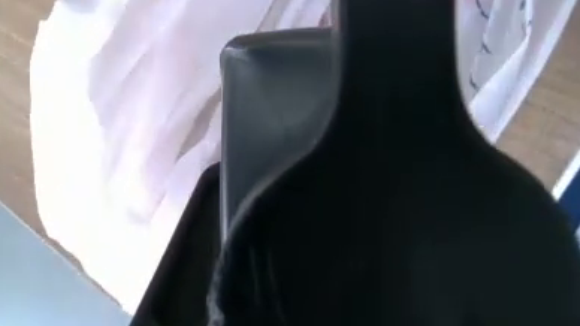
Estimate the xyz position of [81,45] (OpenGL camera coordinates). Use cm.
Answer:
(-11.8, 6.6, -27.7)

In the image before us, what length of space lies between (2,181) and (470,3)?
0.384 meters

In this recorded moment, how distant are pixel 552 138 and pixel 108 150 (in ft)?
0.812

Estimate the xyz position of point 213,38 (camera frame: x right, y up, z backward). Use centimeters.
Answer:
(-5.0, 8.0, -32.1)

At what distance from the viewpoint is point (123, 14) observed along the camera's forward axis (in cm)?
29.3

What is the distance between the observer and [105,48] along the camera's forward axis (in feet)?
0.973

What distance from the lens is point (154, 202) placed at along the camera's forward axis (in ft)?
0.980

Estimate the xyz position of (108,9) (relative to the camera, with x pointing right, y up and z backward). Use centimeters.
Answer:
(-10.5, 8.9, -28.6)

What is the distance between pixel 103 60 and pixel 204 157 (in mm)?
85

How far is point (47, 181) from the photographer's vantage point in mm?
246

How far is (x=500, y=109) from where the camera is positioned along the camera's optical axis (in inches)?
8.64

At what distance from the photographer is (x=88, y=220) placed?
244 mm

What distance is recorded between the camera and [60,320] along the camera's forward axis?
4.058ft

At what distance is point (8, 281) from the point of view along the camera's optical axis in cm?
133.2

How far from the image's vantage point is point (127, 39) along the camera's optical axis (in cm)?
30.4

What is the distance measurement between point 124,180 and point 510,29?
0.233 metres

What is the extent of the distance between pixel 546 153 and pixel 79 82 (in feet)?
0.827
